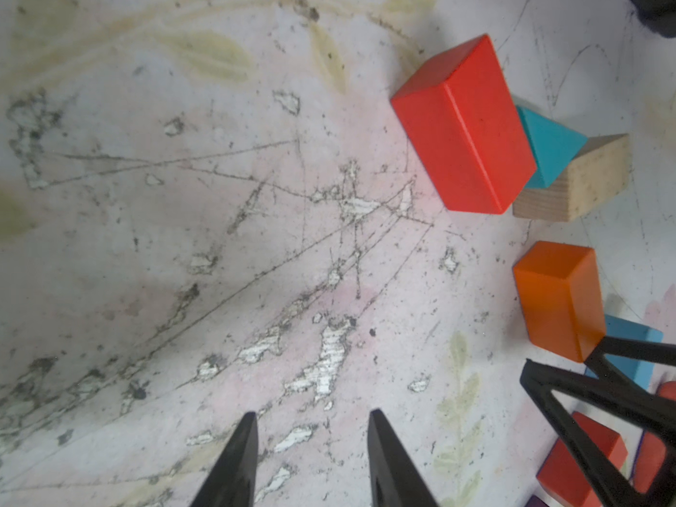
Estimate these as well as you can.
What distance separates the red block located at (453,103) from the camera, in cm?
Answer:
Estimated at 11.6 centimetres.
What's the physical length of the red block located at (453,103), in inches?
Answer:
About 2.6 inches.
